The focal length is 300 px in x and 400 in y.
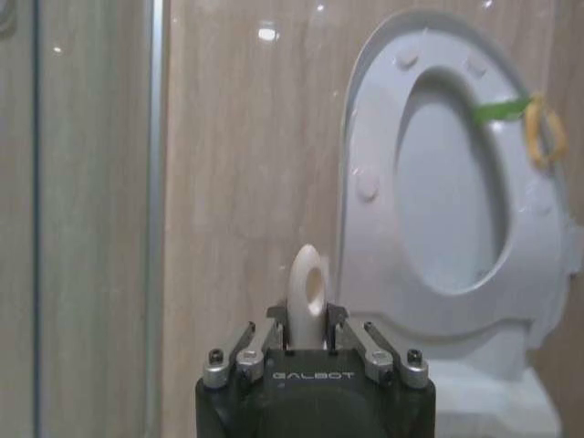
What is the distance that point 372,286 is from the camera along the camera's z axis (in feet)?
1.388

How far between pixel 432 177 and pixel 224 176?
1.537 feet

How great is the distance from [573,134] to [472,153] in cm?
43.6

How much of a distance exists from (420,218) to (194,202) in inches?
20.11

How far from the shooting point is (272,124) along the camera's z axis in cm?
75.4

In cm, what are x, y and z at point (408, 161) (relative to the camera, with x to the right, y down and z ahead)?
(21.7, -8.4, 54.3)

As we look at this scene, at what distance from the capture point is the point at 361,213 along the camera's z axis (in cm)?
43.3

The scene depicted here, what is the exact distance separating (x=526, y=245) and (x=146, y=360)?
2.556ft

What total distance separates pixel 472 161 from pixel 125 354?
0.832 meters

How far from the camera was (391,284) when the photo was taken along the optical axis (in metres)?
0.425

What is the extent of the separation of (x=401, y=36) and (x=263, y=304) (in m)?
0.537

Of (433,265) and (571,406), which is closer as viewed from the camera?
(433,265)

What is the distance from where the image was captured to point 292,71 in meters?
0.761

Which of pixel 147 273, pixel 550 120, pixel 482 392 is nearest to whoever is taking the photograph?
pixel 482 392

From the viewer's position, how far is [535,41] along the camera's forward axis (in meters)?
0.793

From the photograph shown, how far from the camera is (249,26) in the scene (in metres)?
0.752

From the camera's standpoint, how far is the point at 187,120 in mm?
735

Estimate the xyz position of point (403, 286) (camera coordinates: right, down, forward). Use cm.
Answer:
(16.3, 7.0, 42.6)

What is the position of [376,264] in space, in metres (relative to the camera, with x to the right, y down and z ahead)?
(0.123, 0.045, 0.424)

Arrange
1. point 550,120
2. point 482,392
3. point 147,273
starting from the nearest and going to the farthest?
1. point 482,392
2. point 550,120
3. point 147,273

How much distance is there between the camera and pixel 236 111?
747mm

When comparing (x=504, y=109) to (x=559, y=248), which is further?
(x=504, y=109)

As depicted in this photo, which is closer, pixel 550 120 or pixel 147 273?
pixel 550 120
